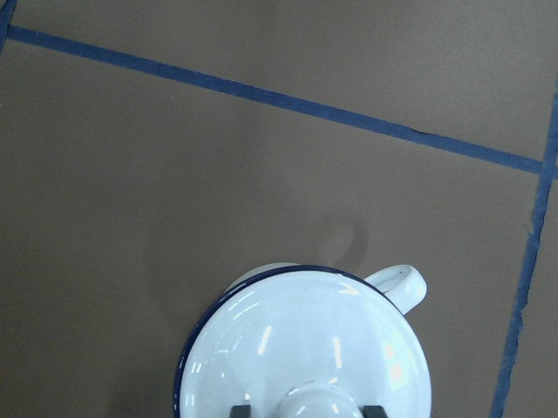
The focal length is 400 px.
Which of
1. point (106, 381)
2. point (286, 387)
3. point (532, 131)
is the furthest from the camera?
point (532, 131)

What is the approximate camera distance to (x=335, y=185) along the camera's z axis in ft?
0.917

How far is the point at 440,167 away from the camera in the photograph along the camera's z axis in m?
0.283

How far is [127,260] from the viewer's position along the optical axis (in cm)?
27.1

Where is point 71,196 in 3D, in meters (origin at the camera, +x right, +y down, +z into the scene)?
(-0.139, -0.010, 0.272)

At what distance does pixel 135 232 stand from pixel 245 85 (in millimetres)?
126

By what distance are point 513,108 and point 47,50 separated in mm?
329

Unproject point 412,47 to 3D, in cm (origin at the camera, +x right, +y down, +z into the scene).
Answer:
(9.5, -11.6, 28.7)

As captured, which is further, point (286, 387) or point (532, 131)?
point (532, 131)

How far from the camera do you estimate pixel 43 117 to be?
27.4 cm

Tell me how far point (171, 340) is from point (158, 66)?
18.7 centimetres

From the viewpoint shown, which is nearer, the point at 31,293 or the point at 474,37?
the point at 31,293

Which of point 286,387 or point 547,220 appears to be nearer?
point 286,387

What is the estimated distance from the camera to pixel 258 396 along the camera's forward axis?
169 millimetres

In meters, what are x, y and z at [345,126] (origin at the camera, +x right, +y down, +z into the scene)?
(0.046, -0.059, 0.282)

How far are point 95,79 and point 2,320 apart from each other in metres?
0.173

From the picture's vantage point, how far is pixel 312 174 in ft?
0.916

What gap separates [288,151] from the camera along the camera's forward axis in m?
0.279

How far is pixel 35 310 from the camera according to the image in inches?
10.53

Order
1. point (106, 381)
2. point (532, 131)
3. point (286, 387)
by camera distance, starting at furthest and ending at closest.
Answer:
point (532, 131)
point (106, 381)
point (286, 387)

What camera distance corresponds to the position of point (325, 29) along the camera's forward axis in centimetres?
28.5

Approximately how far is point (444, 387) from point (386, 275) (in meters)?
0.103

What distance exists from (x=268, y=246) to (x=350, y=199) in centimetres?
6.4
